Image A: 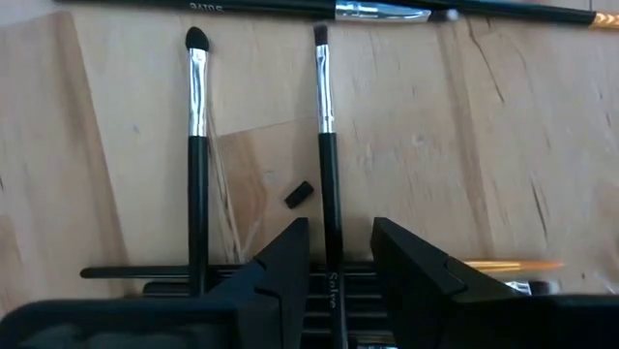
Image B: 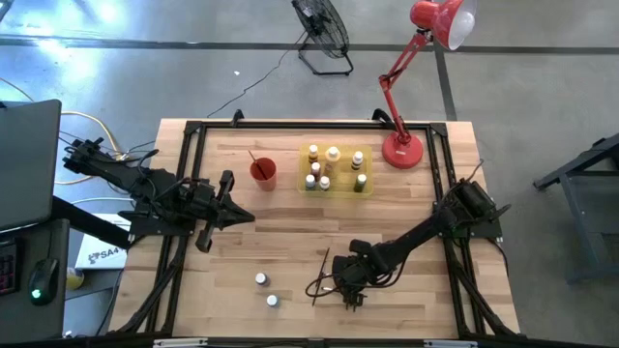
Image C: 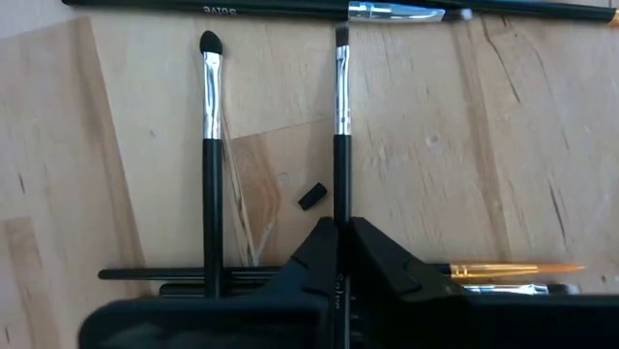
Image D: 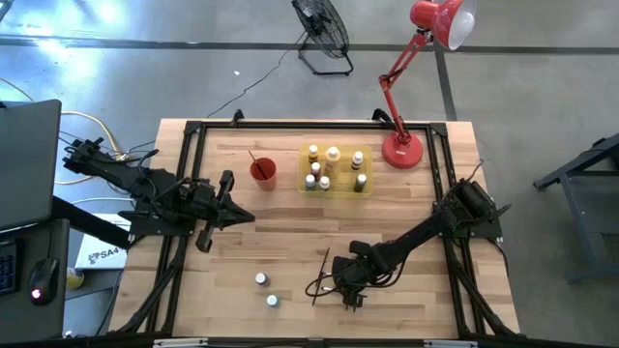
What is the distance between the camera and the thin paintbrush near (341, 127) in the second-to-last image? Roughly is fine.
Roughly 10 cm.

